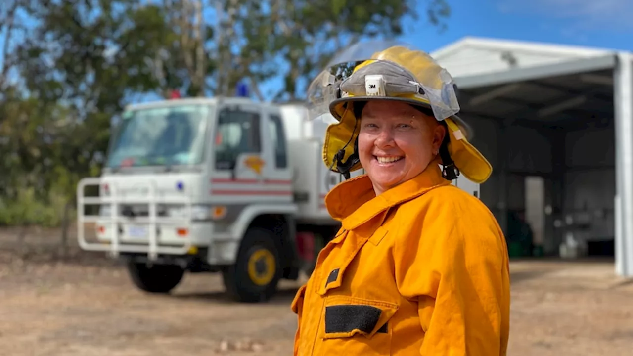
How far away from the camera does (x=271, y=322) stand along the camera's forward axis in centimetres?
815

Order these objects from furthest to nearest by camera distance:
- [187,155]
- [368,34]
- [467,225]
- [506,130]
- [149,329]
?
[368,34] → [506,130] → [187,155] → [149,329] → [467,225]

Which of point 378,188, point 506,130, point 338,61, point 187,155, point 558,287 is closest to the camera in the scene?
point 378,188

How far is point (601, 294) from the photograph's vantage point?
35.3ft

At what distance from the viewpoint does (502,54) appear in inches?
650

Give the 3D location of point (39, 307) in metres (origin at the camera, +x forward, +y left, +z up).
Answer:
(9.09, 3.47, -1.62)

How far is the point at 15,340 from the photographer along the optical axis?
6906 mm

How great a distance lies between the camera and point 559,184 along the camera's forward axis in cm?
2098

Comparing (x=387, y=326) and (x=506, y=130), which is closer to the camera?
(x=387, y=326)

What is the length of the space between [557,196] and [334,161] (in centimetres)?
1956

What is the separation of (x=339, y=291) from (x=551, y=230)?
777 inches

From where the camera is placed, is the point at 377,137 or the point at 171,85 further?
the point at 171,85

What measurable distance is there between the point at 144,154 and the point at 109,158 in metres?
0.70

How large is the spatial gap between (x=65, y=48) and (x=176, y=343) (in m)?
9.62

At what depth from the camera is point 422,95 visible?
215 cm

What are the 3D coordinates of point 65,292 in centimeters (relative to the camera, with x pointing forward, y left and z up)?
(1057, 365, -167)

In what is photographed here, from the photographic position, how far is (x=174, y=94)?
10.4m

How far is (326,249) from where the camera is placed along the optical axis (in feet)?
7.29

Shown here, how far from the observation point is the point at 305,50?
23.3 m

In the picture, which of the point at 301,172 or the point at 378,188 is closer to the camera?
the point at 378,188

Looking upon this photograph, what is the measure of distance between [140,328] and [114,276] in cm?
564

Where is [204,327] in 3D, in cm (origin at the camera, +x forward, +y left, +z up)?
(779, 120, -160)

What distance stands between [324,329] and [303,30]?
22.1 metres
